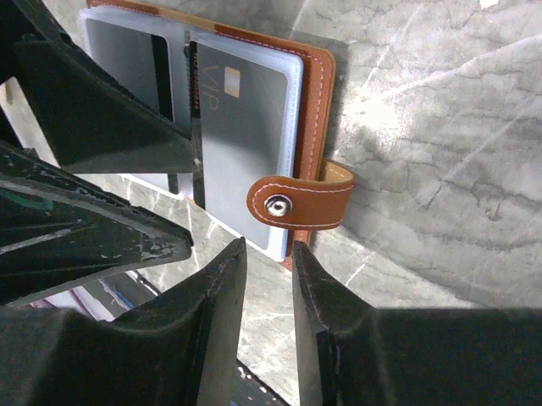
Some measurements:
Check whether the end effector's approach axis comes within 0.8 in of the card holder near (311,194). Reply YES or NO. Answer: NO
